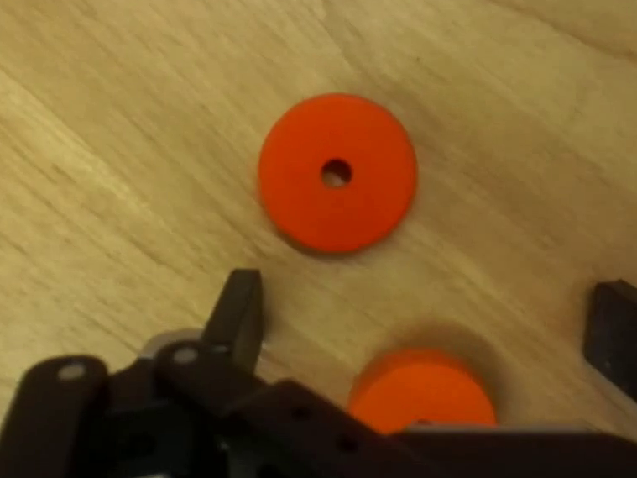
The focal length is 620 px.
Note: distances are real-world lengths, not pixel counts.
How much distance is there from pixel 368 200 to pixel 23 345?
9.7cm

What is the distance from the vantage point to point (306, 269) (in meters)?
0.155

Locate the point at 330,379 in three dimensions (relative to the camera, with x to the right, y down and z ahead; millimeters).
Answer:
(3, 36, 160)

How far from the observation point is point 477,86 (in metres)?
0.145

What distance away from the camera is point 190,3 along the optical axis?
0.143 metres

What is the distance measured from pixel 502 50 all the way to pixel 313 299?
7.5 centimetres

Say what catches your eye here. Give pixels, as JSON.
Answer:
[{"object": "orange ring", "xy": [426, 395]}]

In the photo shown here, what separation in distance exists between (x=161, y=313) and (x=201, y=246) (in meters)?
0.021

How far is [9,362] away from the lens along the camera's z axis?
0.530ft

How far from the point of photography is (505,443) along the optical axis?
95 mm

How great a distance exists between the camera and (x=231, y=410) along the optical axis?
95 millimetres

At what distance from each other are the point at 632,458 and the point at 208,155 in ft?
0.350

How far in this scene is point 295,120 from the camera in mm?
138

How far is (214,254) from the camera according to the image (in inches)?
6.08

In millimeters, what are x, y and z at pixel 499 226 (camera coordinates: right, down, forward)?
(44, -3, 151)
